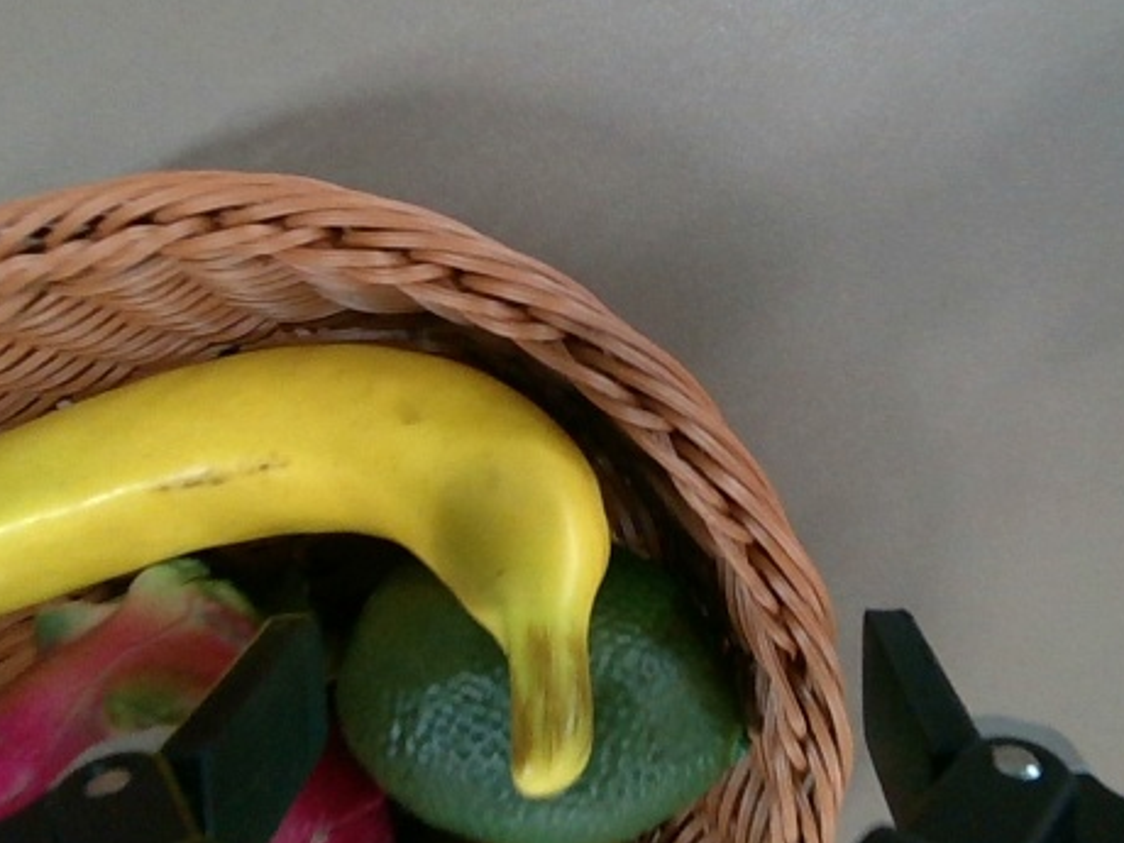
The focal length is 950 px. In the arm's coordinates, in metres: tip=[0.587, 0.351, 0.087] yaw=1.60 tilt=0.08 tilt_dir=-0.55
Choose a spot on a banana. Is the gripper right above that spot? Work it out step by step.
Banana: at (375, 441)
Where the gripper would land: (593, 631)
Offset right in the image ~ -0.045 m
Offset up in the image ~ 0.026 m
Image right, in the arm's axes = (cos(yaw), sin(yaw)) = (cos(1.60), sin(1.60)) = (-0.029, 1.000)
Image up, in the arm's axes = (-sin(yaw), cos(yaw)) = (-1.000, -0.029)
Move = offset right * image right + offset up * image up = -0.045 * (-0.029, 1.000) + 0.026 * (-1.000, -0.029) = (-0.025, -0.046) m
Target = tip + move = (0.587, 0.351) + (-0.025, -0.046) = (0.562, 0.305) m
Length of the move = sqrt((-0.025)**2 + (-0.046)**2) = 0.052 m
Lined up (within 0.02 m)? 0.052 >= 0.02, so no
